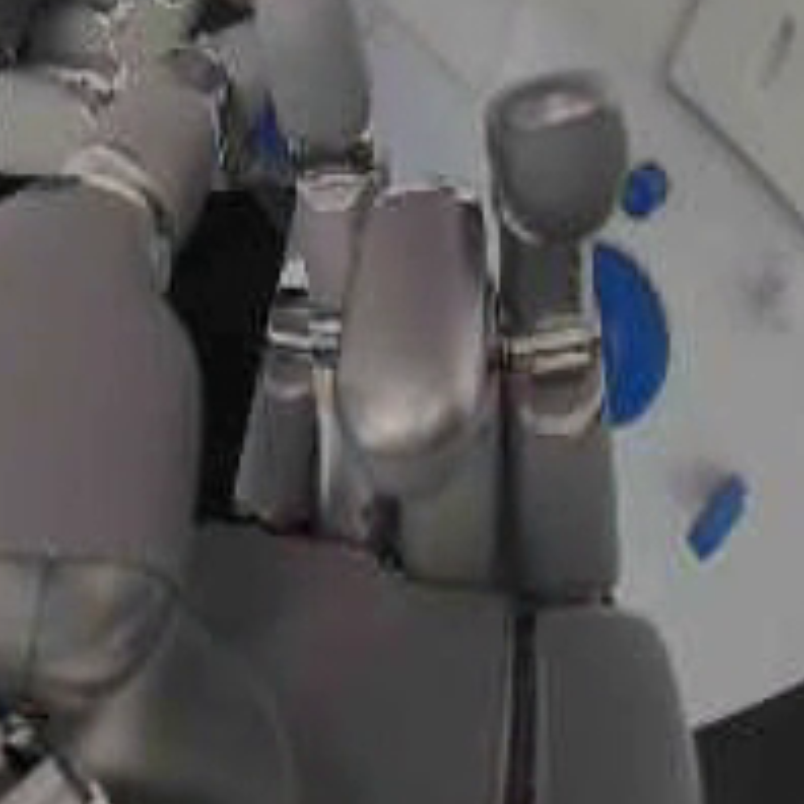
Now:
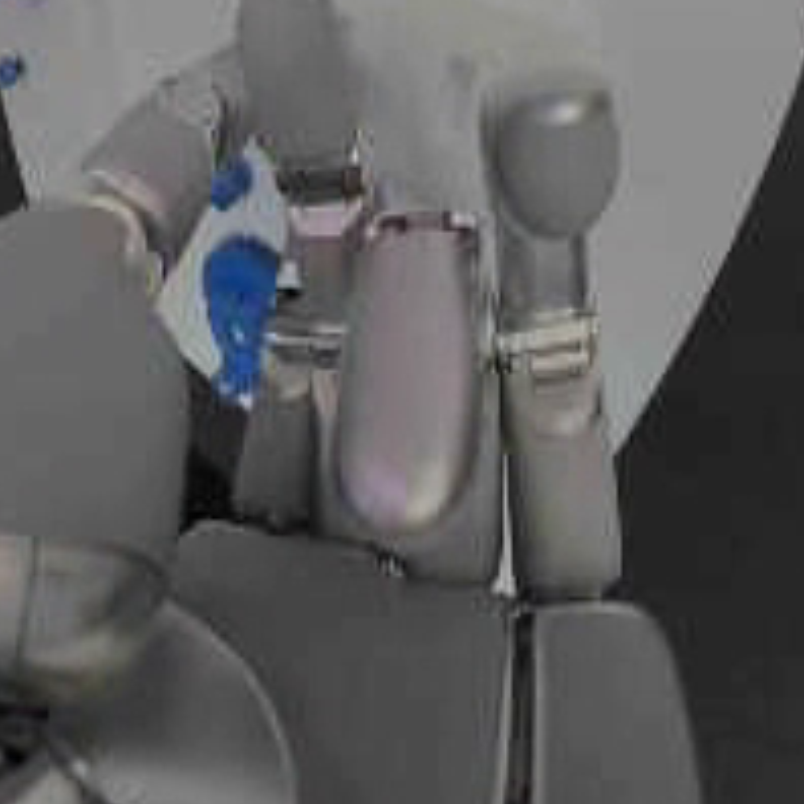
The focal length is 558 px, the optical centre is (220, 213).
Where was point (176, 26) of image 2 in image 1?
out of view
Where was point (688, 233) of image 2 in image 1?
out of view
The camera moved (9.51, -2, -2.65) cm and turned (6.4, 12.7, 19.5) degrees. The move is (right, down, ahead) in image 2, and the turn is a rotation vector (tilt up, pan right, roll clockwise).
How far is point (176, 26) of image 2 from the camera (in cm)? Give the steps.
Same point in image 1: out of view, so can't triangulate
Depth ≈ 20.4 cm
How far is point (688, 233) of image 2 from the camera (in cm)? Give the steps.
Same point in image 1: out of view, so can't triangulate
Depth ≈ 10.5 cm
